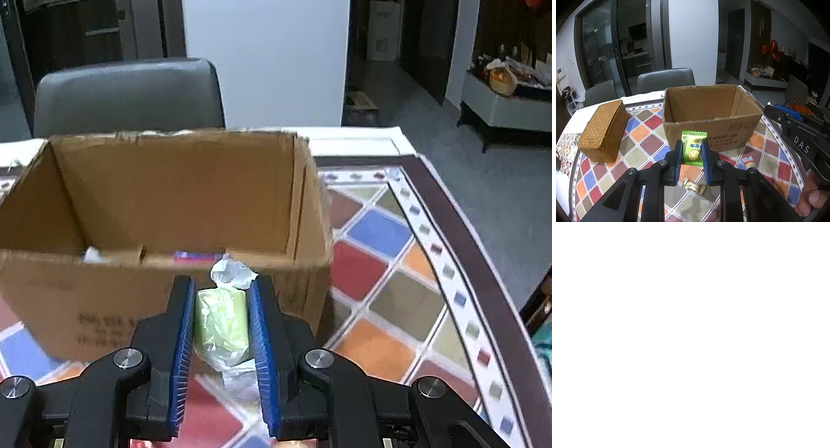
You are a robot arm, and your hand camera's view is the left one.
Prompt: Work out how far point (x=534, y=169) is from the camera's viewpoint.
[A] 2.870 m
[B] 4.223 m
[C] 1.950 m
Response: C

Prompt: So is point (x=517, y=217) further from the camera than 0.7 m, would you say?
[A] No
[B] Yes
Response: B

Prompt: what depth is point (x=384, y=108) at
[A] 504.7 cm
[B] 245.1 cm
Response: B

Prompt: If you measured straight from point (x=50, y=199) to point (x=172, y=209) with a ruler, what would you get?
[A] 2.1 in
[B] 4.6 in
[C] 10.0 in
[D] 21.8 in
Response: B

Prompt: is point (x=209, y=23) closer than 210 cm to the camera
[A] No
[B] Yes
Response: B

